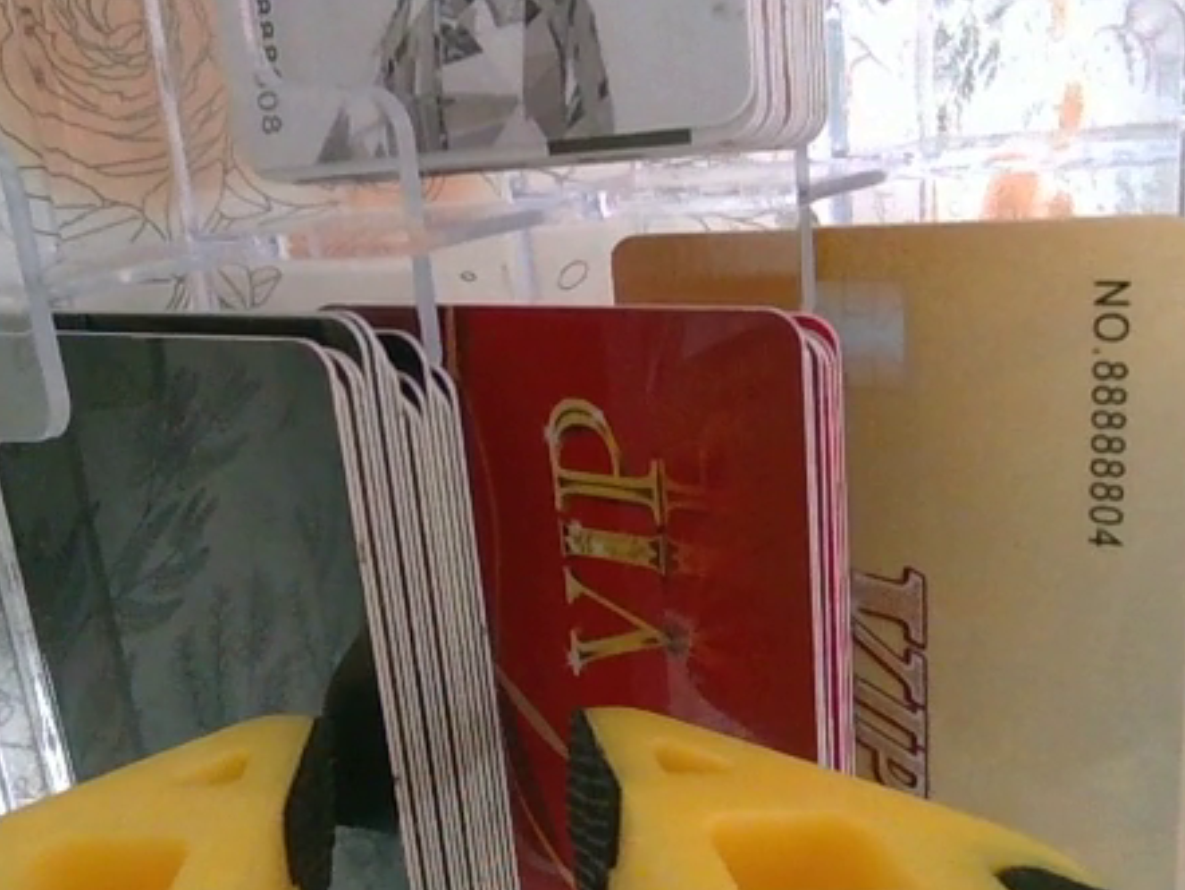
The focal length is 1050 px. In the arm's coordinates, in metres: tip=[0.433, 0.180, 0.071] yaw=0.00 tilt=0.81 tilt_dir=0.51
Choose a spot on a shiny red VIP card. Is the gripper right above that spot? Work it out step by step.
Shiny red VIP card: at (642, 457)
Spot straight below the gripper: (445, 756)
Offset right in the picture ≈ 0.012 m
Offset up in the picture ≈ 0.027 m
Picture right, in the arm's axes = (cos(yaw), sin(yaw)) = (cos(0.00), sin(0.00)) = (1.000, 0.000)
Picture up, in the arm's axes = (-sin(yaw), cos(yaw)) = (0.000, 1.000)
Move = offset right · picture right + offset up · picture up = 0.012 · (1.000, 0.000) + 0.027 · (0.000, 1.000) = (0.012, 0.027) m
Target = tip + move = (0.433, 0.180) + (0.012, 0.027) = (0.445, 0.207) m
Length of the move = √(0.012² + 0.027²) = 0.030 m
Lined up (within 0.02 m)? 0.030 ≥ 0.02, so no
